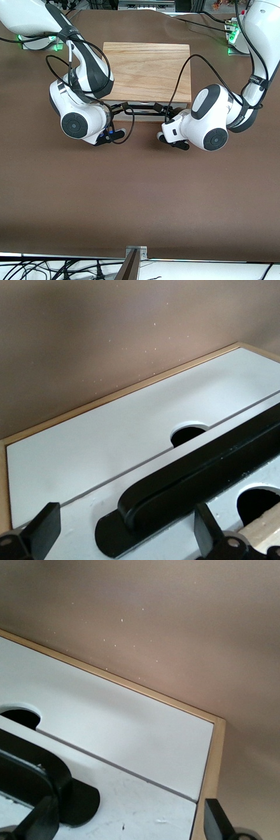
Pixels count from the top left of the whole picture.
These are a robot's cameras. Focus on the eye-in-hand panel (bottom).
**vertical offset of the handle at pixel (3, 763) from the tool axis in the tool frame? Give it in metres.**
0.028 metres up

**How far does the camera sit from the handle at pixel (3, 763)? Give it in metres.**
around 0.158 metres

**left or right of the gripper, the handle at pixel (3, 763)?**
left

